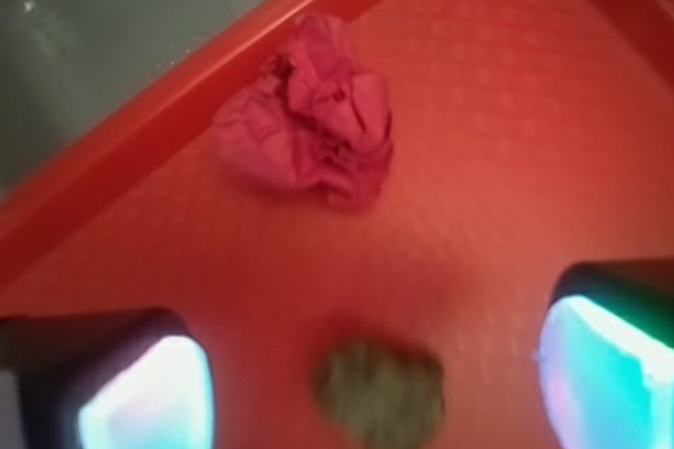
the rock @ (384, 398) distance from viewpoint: 0.107 metres
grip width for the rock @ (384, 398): 0.031 metres
